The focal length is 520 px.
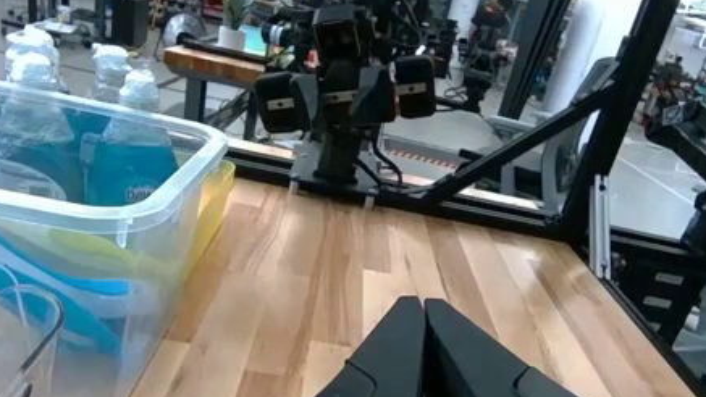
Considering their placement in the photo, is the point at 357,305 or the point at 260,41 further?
the point at 260,41

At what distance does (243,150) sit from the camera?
31.72 inches

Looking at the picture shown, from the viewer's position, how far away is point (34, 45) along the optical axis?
464mm

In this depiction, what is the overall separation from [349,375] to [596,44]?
5225 millimetres

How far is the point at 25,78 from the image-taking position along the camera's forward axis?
0.403m

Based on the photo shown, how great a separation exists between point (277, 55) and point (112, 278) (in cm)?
152.8

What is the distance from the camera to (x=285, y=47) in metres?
1.728

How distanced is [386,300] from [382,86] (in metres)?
0.216

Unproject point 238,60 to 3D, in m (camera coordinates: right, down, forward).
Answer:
(-0.376, -0.453, 1.787)

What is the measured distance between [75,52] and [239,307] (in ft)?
17.154

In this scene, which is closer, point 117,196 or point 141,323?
point 141,323

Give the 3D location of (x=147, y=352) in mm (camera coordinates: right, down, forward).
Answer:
(-148, 112, 378)

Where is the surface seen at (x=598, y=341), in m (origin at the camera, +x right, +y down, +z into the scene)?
(0.253, 0.147, 0.516)

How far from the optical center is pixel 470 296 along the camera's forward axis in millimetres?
555

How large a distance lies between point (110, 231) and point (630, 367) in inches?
18.55

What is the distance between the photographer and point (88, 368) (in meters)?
0.338

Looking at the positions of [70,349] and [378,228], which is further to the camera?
[378,228]

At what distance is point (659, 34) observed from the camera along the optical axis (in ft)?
2.184

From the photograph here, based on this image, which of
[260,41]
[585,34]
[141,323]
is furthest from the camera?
[585,34]

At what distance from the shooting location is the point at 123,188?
0.445 m

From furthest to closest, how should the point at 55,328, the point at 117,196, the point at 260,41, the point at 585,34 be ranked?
the point at 585,34, the point at 260,41, the point at 117,196, the point at 55,328

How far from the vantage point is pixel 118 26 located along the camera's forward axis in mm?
4989

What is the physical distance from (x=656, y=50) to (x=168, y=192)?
65.7cm
